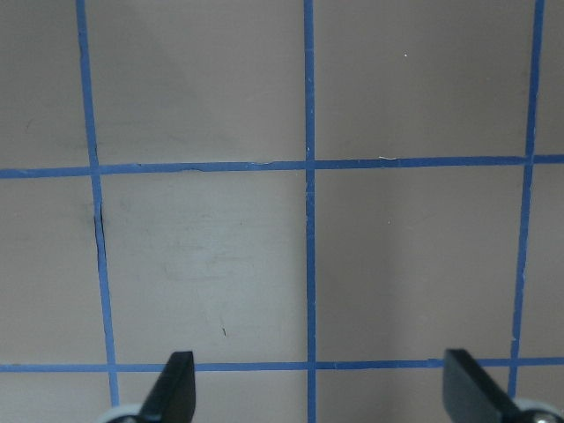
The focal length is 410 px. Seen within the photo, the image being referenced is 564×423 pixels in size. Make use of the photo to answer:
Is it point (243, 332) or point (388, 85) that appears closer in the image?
point (388, 85)

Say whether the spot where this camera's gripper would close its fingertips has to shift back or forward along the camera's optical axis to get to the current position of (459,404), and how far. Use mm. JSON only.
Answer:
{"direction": "back", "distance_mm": 29}

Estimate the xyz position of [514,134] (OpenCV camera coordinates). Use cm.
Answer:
(25.1, -8.4, 44.7)

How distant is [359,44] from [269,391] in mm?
414

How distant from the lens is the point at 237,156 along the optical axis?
1.491 feet

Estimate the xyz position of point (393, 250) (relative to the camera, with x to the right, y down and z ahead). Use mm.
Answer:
(123, 46, 467)

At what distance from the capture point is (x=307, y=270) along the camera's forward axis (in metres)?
0.472

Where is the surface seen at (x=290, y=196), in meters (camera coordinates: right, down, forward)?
(0.005, -0.016, 0.460)

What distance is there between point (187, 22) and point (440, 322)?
44.1 cm

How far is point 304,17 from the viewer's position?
1.416 ft

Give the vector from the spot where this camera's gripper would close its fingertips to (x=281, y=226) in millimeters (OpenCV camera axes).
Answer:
(-17, -41, 305)

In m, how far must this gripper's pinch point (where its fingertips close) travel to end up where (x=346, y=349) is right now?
0.348

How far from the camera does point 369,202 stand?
0.460 meters

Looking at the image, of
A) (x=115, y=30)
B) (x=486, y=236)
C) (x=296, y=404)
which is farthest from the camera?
(x=296, y=404)

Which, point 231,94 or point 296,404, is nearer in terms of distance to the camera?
point 231,94

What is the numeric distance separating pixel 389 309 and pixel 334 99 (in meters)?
0.250

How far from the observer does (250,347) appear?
0.487 m

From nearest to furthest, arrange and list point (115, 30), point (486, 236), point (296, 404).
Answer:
point (115, 30), point (486, 236), point (296, 404)

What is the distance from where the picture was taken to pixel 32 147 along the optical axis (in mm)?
455

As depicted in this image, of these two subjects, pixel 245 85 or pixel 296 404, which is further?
pixel 296 404

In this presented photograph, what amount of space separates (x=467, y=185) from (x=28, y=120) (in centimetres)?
49.4

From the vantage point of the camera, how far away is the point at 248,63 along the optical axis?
0.439 metres

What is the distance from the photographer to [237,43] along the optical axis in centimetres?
43.6

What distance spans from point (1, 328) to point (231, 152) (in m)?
0.351

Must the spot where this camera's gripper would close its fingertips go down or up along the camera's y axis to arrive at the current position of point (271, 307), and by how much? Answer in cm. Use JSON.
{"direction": "down", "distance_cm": 5.6}

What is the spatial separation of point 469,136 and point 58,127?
45.4cm

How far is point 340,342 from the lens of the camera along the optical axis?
48.5 cm
